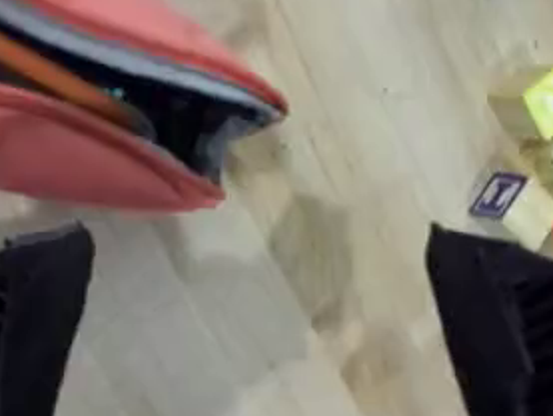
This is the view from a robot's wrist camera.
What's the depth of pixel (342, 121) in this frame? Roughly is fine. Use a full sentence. The distance between the lens and pixel (342, 121) is 379 mm.
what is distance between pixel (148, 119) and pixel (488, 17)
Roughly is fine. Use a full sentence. The distance from pixel (148, 119) to pixel (488, 17) is 217 mm.
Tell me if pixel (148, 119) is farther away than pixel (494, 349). yes
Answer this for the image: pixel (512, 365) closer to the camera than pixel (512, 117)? yes
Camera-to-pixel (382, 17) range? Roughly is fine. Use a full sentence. The depth of pixel (382, 17) is 379 mm.
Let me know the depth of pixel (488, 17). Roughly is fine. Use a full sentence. Measured from the camera, pixel (488, 17) is 402 mm away.
